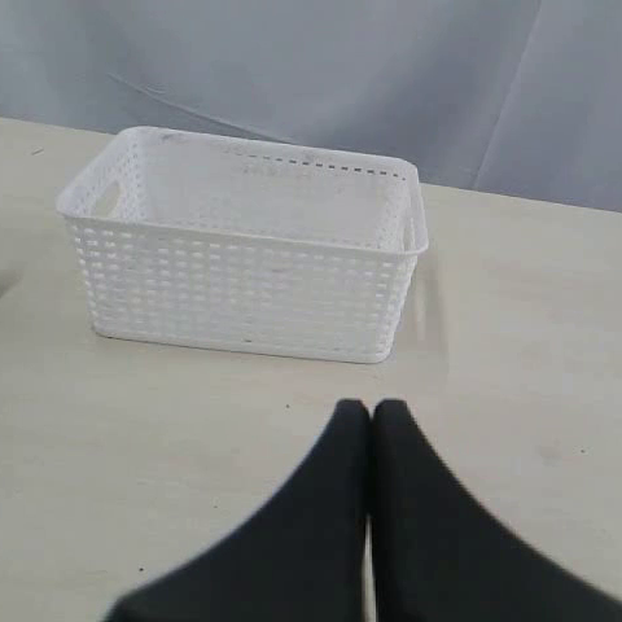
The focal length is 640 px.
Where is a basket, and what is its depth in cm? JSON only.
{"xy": [220, 242], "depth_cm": 36.0}
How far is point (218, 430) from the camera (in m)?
0.36
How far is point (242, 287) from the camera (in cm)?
38.0
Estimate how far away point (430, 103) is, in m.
0.97
